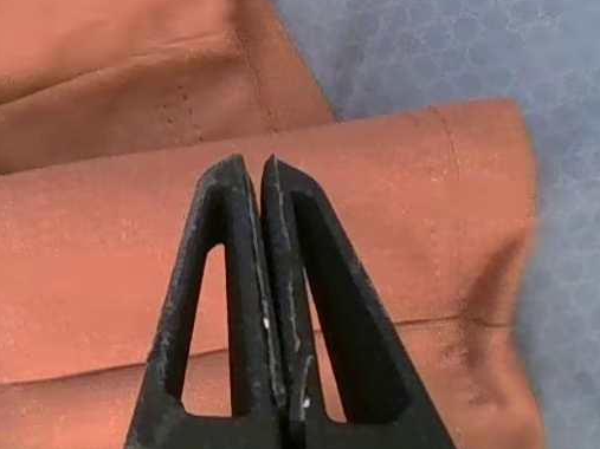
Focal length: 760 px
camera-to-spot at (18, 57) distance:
17.9 centimetres
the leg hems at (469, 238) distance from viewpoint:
18.4 centimetres
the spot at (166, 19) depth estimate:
18.3 centimetres
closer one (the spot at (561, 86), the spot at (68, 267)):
the spot at (68, 267)
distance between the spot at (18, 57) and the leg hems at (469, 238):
11.6 centimetres
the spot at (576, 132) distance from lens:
21.0 centimetres
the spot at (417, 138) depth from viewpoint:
17.5 centimetres
